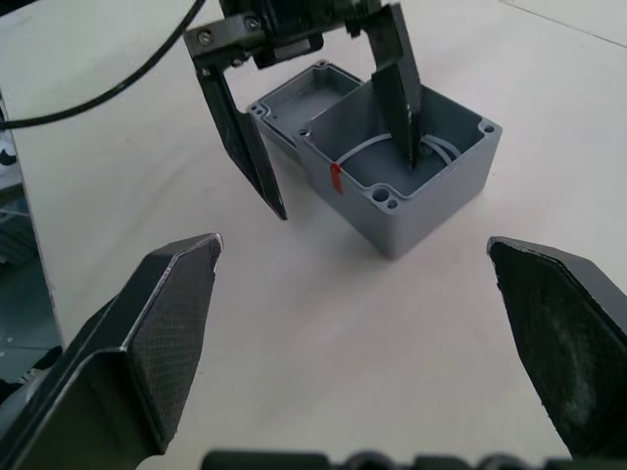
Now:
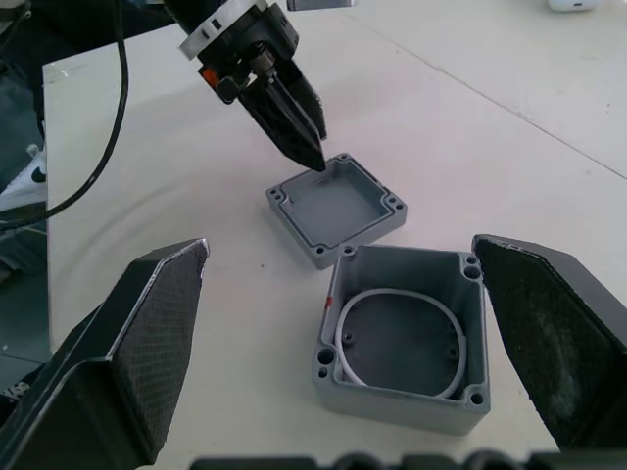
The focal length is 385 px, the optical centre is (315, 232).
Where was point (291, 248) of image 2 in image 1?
hidden
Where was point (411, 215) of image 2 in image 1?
hidden
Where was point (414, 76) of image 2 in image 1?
out of view
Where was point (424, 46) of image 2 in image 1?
out of view
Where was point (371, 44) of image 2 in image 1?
out of view
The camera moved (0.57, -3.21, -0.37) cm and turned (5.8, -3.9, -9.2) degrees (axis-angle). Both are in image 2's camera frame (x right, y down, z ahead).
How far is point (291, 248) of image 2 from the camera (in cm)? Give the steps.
Match in image 1: hidden, so can't triangulate
Depth by eye ≈ 26.0 cm
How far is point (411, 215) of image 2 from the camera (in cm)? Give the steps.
Match in image 1: hidden, so can't triangulate
Depth by eye ≈ 26.3 cm
